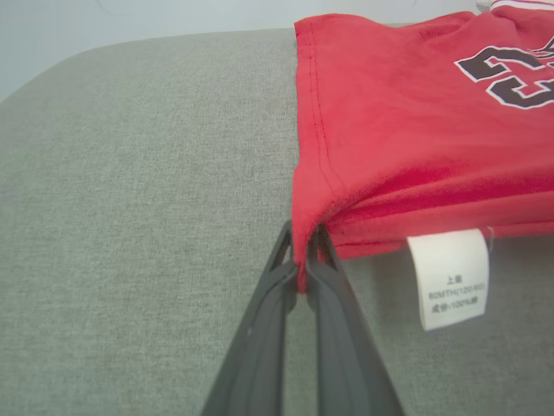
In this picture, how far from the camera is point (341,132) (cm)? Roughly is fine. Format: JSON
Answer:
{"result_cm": 17}
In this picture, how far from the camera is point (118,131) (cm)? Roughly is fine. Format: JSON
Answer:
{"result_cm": 22}
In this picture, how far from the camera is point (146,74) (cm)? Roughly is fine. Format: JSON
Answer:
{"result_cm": 29}
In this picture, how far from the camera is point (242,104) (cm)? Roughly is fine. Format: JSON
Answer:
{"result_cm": 22}
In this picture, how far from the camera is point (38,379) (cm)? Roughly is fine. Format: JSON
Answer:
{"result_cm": 12}
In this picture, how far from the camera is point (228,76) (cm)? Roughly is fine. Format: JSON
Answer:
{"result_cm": 26}
